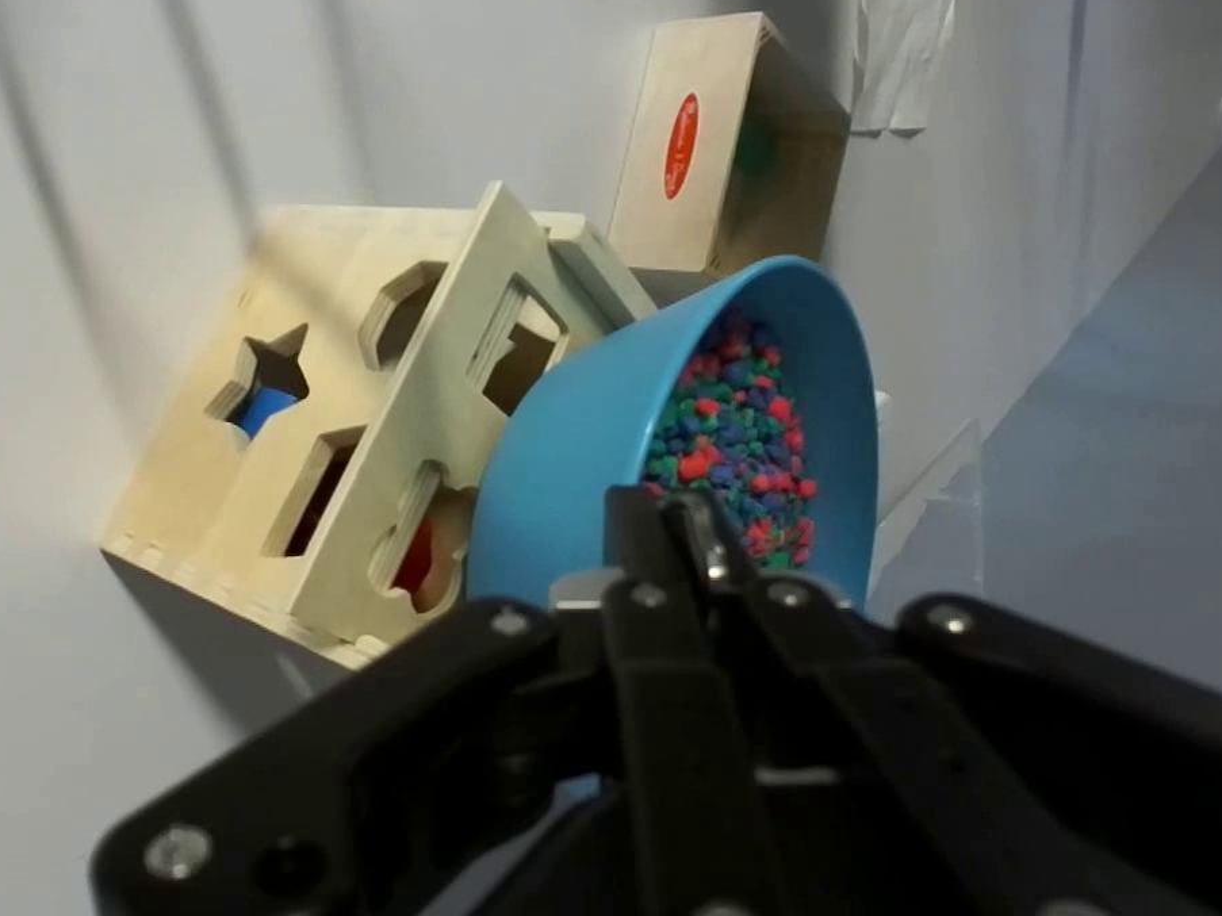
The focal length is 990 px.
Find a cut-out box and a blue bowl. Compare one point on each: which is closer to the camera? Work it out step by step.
Cut-out box: at (251, 521), depth ≈ 29.3 cm
Blue bowl: at (575, 437), depth ≈ 23.2 cm
Comparison: 23.2 < 29.3
Answer: blue bowl
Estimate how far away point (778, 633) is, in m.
0.119
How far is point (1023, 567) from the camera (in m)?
0.922
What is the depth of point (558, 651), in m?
0.122
